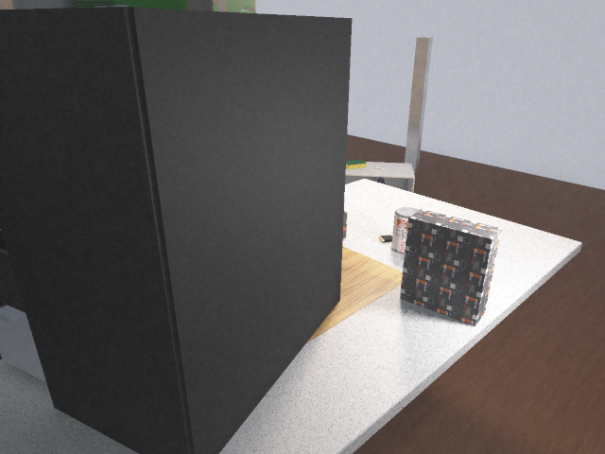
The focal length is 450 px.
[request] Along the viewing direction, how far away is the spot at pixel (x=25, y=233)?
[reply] 56.2 centimeters
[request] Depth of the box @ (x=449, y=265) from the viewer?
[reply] 90.2 centimeters
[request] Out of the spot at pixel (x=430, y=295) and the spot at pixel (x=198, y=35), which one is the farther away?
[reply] the spot at pixel (x=430, y=295)
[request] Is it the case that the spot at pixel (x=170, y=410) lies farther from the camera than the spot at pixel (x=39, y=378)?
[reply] no
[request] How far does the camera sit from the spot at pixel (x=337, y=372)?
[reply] 79.1 centimeters
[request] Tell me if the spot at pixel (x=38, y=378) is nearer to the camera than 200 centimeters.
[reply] yes
